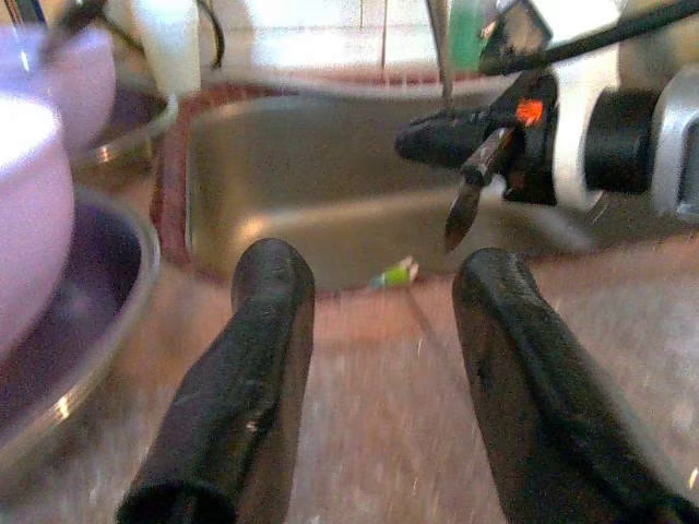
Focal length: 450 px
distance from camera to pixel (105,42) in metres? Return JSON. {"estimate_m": 0.252}
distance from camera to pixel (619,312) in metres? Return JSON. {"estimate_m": 0.161}
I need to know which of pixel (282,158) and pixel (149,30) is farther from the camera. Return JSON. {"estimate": "pixel (282,158)"}
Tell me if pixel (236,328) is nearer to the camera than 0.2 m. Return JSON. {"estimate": true}
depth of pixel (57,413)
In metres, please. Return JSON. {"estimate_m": 0.095}
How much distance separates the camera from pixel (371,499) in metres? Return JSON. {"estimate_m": 0.107}
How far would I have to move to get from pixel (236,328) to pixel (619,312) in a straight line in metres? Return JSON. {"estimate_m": 0.148}
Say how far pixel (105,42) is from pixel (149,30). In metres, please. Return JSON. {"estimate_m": 0.114}
